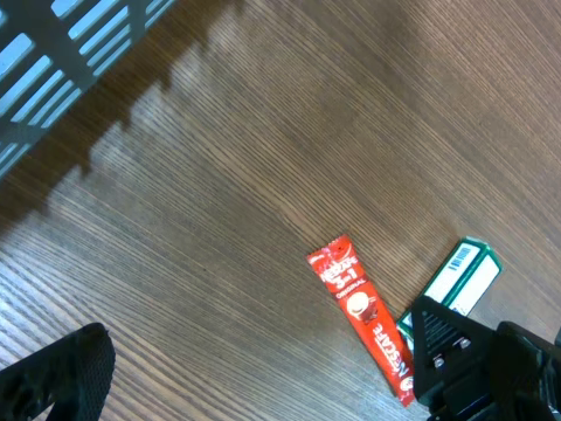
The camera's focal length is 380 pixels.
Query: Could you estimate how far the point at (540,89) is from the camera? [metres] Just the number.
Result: 0.332
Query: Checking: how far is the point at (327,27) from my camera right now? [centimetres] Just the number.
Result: 28.0
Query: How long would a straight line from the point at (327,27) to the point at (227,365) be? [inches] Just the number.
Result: 10.2
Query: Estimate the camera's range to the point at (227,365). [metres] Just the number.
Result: 0.275
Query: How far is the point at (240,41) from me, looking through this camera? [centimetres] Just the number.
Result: 26.5
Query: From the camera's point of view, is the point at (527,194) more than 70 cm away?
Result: no
